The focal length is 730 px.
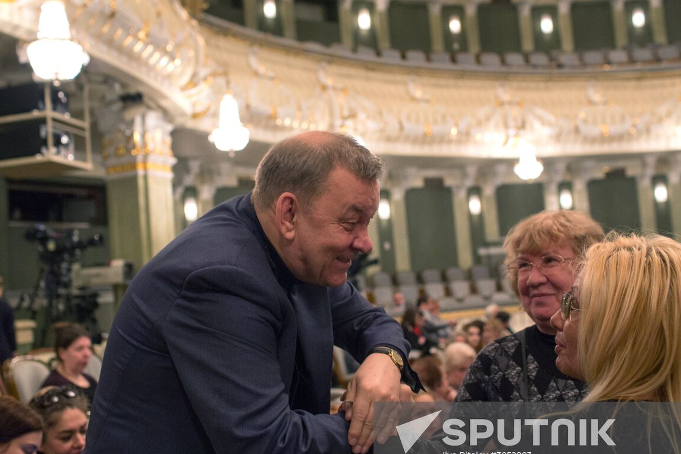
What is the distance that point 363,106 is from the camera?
13666 millimetres

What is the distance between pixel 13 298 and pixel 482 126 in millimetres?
9606

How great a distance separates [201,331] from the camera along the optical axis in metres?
1.32

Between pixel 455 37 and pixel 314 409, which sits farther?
pixel 455 37

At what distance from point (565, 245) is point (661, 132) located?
51.2ft

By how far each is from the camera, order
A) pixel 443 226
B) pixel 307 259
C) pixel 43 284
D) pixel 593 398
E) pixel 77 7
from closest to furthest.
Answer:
pixel 593 398 → pixel 307 259 → pixel 77 7 → pixel 43 284 → pixel 443 226

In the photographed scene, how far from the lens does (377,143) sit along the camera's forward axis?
14.2 meters

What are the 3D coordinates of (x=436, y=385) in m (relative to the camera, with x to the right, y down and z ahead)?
(0.56, 0.93, 4.22)

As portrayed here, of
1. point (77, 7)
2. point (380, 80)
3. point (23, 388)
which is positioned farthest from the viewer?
point (380, 80)

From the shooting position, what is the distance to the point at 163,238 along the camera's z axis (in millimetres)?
8603

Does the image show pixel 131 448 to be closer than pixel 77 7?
Yes

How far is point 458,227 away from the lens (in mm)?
17447

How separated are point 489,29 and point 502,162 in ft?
12.7

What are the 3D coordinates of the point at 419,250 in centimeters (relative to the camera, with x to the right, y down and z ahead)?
(187, 55, 1712)

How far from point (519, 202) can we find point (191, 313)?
16846 millimetres

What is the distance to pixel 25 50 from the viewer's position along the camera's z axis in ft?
19.3

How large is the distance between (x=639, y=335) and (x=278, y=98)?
10970 millimetres

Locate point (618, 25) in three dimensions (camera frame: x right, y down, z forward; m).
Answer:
(7.10, -5.14, 18.61)

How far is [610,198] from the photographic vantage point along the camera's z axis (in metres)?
17.9

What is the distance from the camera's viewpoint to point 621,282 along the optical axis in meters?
1.26

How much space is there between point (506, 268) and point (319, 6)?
51.1 feet

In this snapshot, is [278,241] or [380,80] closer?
[278,241]

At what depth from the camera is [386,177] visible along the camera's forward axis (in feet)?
54.4
